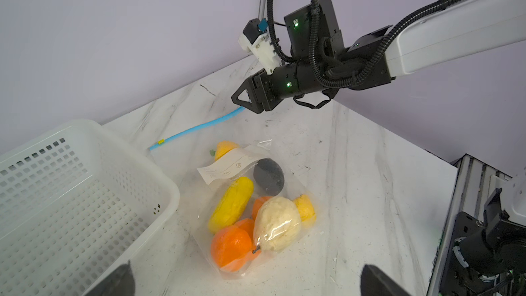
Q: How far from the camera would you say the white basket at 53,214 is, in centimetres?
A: 39.4 cm
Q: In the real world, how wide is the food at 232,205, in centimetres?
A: 4.4 cm
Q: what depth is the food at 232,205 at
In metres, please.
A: 0.399 m
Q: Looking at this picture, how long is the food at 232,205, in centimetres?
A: 11.3 cm
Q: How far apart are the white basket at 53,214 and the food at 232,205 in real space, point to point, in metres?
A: 0.313 m
